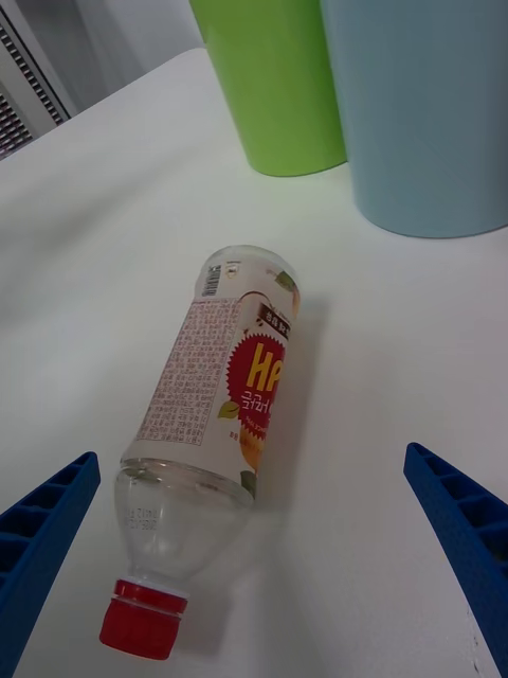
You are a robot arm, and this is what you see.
Distance of the PET bottle at (217, 412) from the lens, in meters? Just the number.
0.195
What's the range from the camera to the point at (385, 32), in meters? Just the number.
0.214
How far from the camera would you say the point at (478, 319) is, in meters? Just the number.
0.249
Compare the depth of the point at (144, 64) and the point at (425, 647). Which is farther?
point at (144, 64)
distance from camera to the point at (82, 422), in meters? Just the number.
0.303
Quick one: depth of the point at (454, 58), in meters? Just the number.
0.211
